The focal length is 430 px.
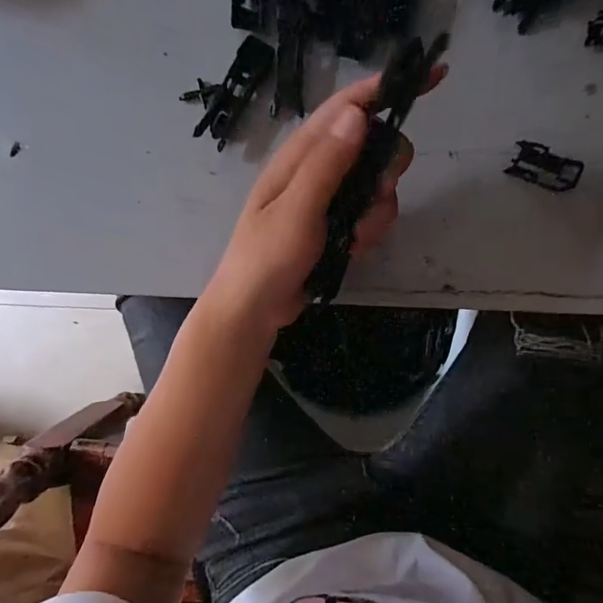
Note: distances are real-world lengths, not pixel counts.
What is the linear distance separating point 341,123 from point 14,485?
1.800 ft

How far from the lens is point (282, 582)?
0.32 metres

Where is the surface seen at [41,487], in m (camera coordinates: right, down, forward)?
(-0.325, 0.233, 0.534)

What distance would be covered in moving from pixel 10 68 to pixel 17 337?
88.9 centimetres

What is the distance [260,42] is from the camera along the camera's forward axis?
0.26m

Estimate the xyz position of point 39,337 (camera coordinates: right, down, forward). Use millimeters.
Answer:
(-636, 88, 1046)

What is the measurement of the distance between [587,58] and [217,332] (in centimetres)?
27.0

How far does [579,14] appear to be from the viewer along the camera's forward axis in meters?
0.25

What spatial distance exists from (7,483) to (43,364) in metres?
0.64

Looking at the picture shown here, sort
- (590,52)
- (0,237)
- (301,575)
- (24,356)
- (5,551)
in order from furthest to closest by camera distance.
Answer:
(24,356) > (5,551) > (0,237) > (301,575) > (590,52)

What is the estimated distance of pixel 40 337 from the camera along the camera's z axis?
1.04m

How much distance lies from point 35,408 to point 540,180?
1.24m

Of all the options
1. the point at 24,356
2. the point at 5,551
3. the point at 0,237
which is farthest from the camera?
the point at 24,356

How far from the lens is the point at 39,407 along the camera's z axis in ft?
3.65

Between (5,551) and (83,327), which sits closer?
(5,551)

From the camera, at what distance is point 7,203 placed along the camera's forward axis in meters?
0.35

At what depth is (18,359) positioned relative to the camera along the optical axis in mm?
1046

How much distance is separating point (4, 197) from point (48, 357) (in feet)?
2.78

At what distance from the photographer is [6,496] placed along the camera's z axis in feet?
1.58

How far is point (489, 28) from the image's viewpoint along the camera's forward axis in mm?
262

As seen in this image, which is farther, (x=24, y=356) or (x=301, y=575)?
(x=24, y=356)

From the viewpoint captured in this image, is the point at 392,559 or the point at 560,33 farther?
the point at 392,559

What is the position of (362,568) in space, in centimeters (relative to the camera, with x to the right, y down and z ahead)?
(4.6, 19.9, 31.6)
